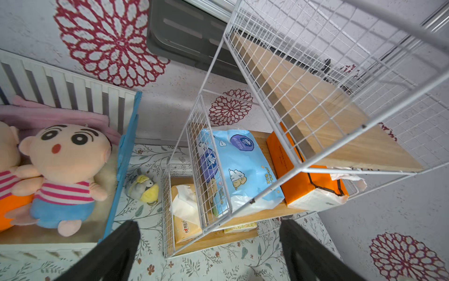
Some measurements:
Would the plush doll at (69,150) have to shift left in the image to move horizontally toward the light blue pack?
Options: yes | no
no
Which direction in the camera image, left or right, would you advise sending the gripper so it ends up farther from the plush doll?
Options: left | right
right
